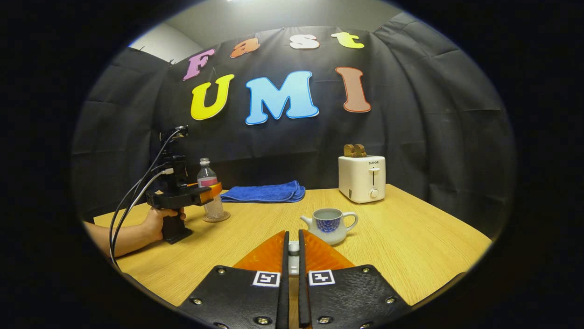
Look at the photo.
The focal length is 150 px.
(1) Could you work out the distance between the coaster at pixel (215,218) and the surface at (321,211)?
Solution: ~32 cm
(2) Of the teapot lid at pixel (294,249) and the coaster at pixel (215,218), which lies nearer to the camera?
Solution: the teapot lid
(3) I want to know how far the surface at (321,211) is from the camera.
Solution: ~28 cm
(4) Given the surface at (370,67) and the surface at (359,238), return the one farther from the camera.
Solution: the surface at (370,67)
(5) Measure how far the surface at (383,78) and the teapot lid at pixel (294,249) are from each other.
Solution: ~96 cm
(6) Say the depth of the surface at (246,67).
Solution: ~66 cm
